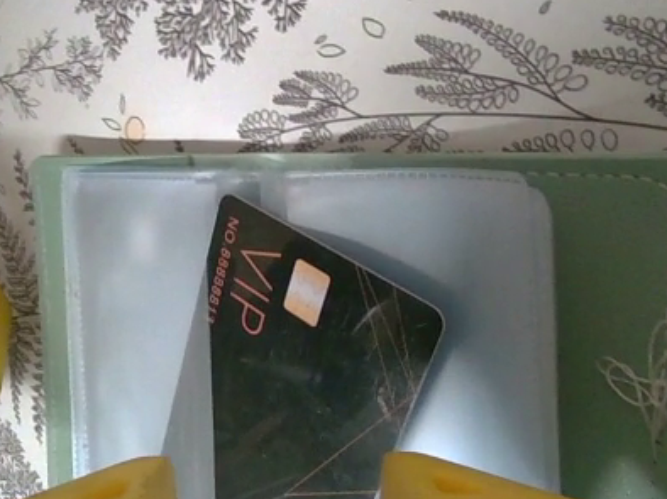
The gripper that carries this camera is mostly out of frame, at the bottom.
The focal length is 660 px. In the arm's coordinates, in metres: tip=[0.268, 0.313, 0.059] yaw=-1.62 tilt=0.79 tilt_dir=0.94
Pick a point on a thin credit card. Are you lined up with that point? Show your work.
Thin credit card: pixel (320, 344)
Going straight down, the gripper lands at: (398, 422)
Offset right in the picture ≈ -0.017 m
Offset up in the picture ≈ 0.013 m
Picture right, in the arm's axes = (cos(yaw), sin(yaw)) = (cos(-1.62), sin(-1.62)) = (-0.049, -0.999)
Picture up, in the arm's axes = (-sin(yaw), cos(yaw)) = (0.999, -0.049)
Move = offset right · picture right + offset up · picture up = -0.017 · (-0.049, -0.999) + 0.013 · (0.999, -0.049) = (0.014, 0.016) m
Goal = tip + move = (0.268, 0.313) + (0.014, 0.016) = (0.282, 0.329) m
Distance to move = √(0.014² + 0.016²) = 0.021 m
Lined up (within 0.02 m)? 0.021 ≥ 0.02, so no
